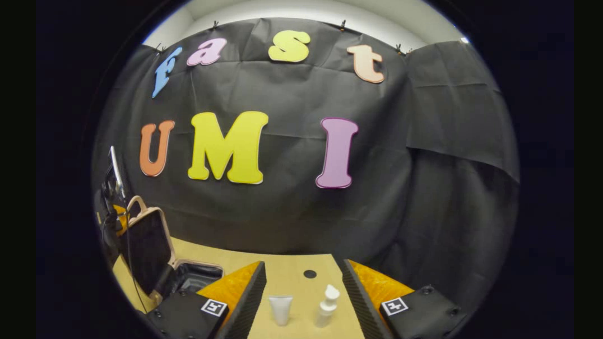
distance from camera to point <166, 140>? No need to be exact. 658 mm.
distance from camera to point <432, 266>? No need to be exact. 616 mm.
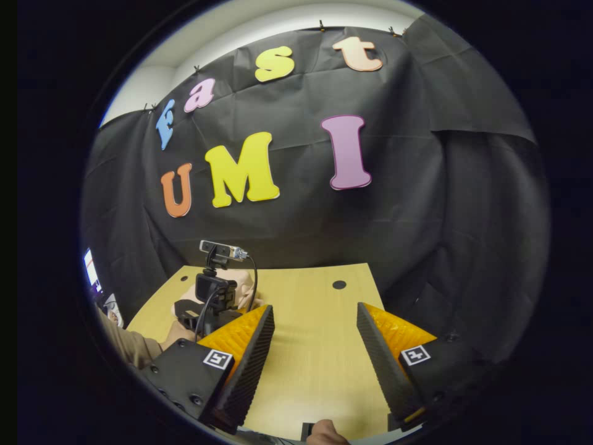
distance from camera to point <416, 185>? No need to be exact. 718 mm.
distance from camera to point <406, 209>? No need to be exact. 749 mm.
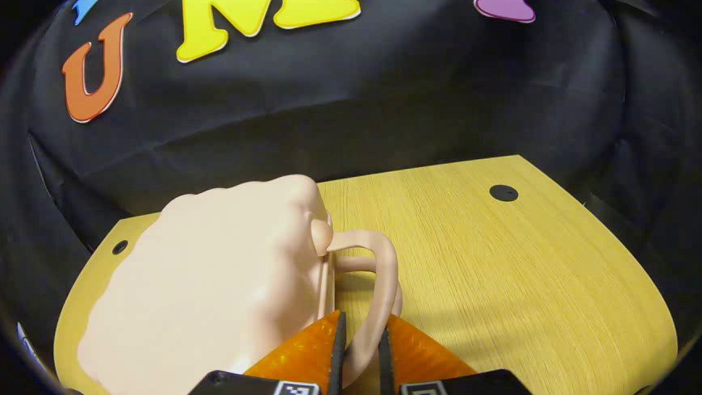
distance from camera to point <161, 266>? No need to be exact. 148 mm.
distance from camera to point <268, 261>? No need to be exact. 138 mm.
